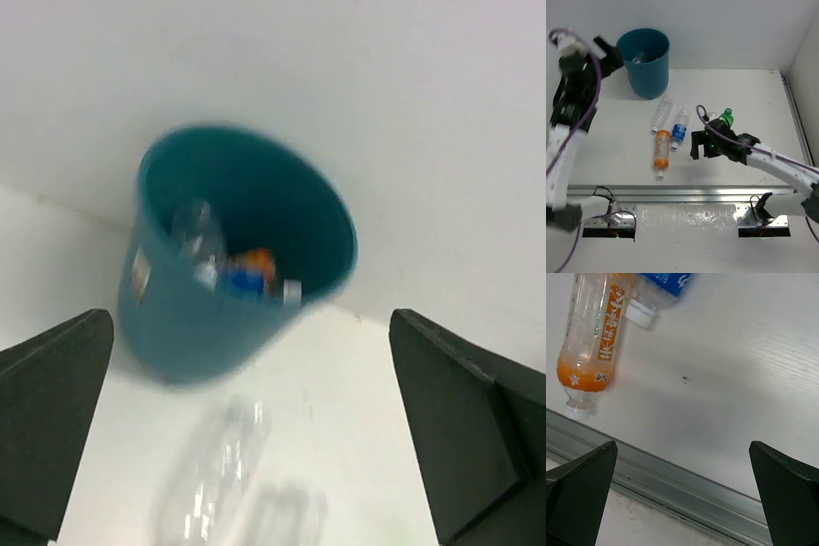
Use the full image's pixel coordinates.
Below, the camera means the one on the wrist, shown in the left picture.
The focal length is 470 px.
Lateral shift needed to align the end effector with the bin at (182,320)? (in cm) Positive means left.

8.1

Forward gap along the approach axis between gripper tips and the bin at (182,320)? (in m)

0.174

